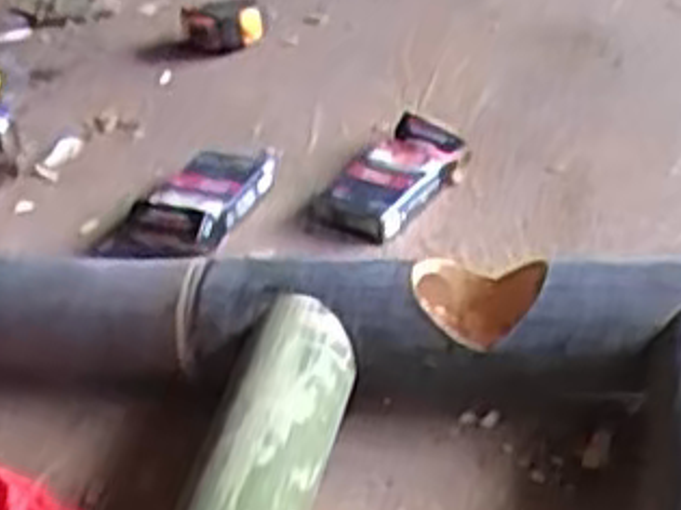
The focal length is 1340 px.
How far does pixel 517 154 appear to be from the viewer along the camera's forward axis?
93.5cm

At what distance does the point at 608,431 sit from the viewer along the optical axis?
0.709 metres

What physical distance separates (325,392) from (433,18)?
0.535 meters

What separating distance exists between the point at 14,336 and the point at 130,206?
168mm

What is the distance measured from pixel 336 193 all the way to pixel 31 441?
0.845 ft

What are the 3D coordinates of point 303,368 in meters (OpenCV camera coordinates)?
(-0.018, 0.057, 0.676)

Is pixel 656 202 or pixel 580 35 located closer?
pixel 656 202

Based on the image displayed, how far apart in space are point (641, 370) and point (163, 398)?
257 millimetres

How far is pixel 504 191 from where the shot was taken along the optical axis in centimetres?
90.7

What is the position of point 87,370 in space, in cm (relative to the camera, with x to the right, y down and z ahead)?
(-14.2, 6.4, 76.1)

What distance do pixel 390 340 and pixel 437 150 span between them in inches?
9.44

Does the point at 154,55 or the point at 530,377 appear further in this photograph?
the point at 154,55

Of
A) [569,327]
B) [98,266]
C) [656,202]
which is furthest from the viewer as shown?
[656,202]

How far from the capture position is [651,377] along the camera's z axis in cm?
68.8

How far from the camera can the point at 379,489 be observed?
69.3cm

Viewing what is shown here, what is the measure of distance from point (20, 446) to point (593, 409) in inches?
12.51

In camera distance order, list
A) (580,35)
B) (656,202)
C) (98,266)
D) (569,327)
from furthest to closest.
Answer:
(580,35)
(656,202)
(98,266)
(569,327)

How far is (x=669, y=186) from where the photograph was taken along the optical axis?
2.914ft

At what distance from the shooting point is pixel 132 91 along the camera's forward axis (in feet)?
3.578

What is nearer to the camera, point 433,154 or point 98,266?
point 98,266

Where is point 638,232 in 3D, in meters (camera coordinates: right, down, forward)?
(0.192, -0.015, 0.857)

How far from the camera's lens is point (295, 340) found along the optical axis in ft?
2.254

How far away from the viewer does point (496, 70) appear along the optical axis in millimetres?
1079
